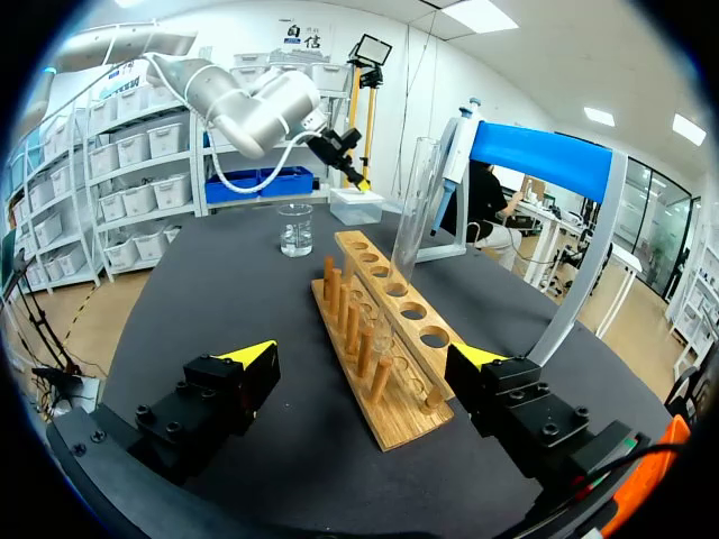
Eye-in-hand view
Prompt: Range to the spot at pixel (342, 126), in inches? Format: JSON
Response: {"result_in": 76.3}

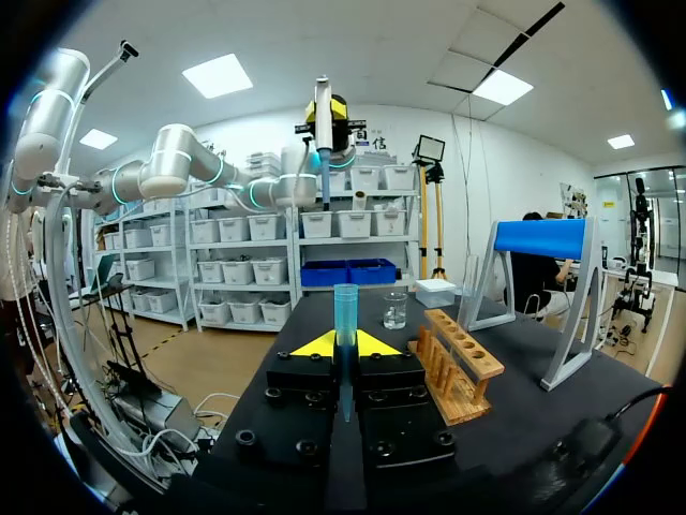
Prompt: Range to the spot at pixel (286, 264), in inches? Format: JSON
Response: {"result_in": 83.6}

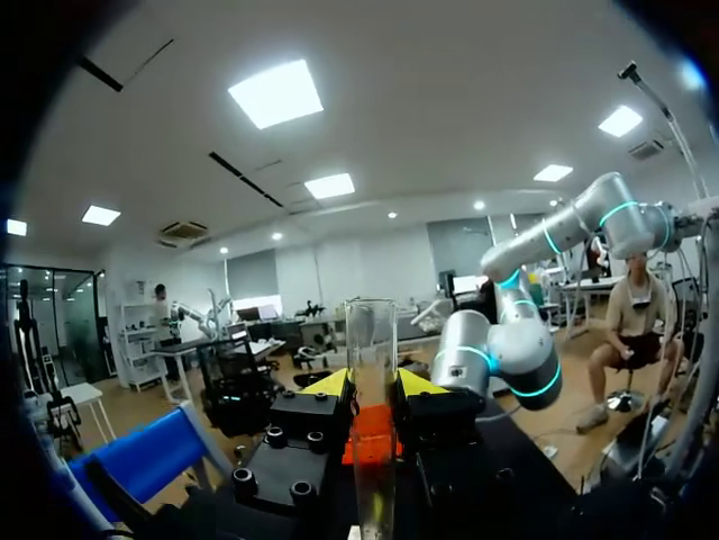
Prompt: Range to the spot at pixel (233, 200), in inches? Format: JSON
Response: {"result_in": 108.7}

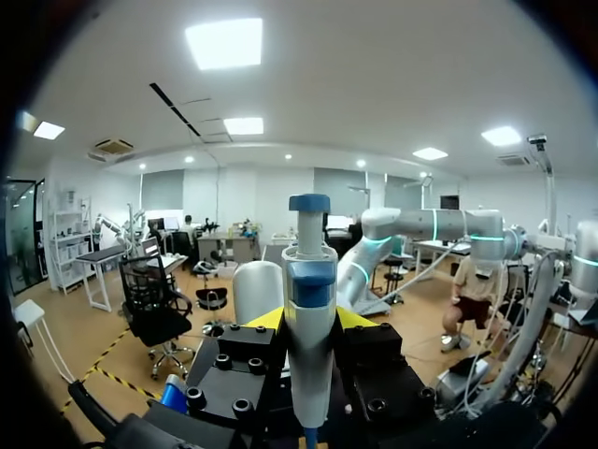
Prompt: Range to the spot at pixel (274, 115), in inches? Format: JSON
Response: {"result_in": 95.9}

